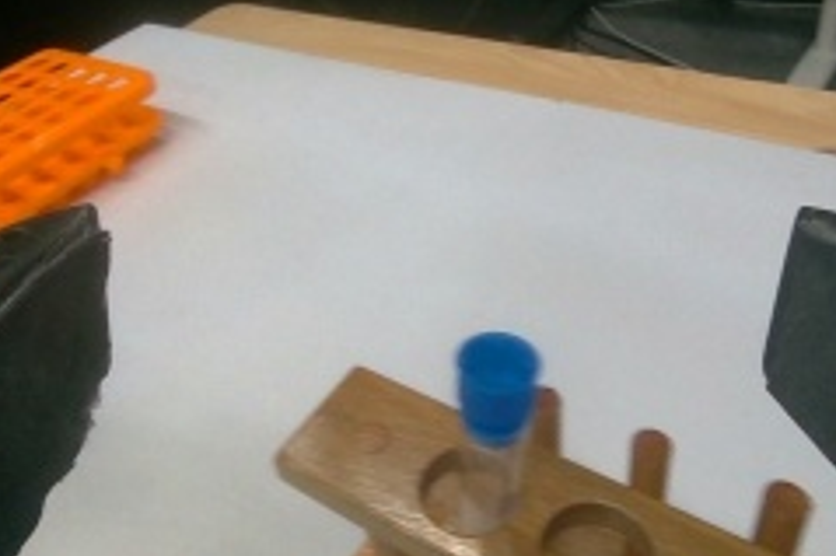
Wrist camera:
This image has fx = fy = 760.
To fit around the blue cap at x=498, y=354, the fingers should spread 1.4 centimetres.
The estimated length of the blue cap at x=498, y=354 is 2.2 centimetres.
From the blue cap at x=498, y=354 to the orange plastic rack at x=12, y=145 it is 35.9 centimetres.
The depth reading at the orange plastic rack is 42.4 centimetres.
